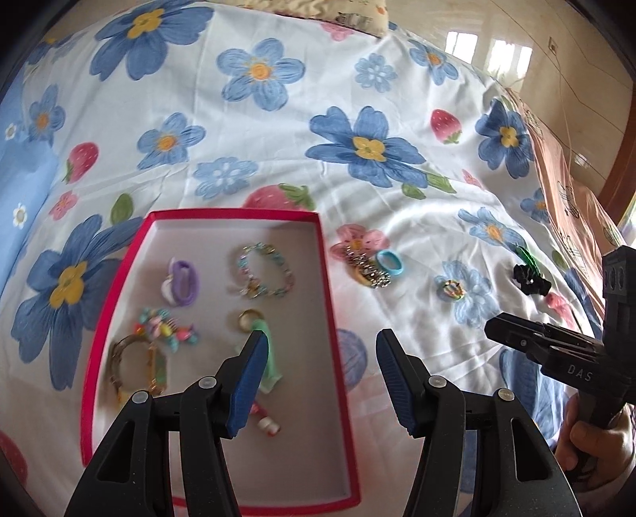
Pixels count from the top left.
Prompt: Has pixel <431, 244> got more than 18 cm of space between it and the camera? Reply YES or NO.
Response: YES

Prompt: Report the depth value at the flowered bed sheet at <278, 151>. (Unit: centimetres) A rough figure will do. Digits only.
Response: 43

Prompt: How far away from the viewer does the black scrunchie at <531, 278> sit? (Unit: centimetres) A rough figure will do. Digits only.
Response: 30

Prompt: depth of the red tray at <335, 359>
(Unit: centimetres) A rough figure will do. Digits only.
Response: 18

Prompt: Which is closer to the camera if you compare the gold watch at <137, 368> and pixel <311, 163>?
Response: gold watch at <137, 368>

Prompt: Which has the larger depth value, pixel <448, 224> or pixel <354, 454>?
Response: pixel <448, 224>

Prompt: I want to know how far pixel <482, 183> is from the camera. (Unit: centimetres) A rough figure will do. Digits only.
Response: 58

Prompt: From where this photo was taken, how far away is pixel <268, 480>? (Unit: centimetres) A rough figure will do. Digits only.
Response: 13

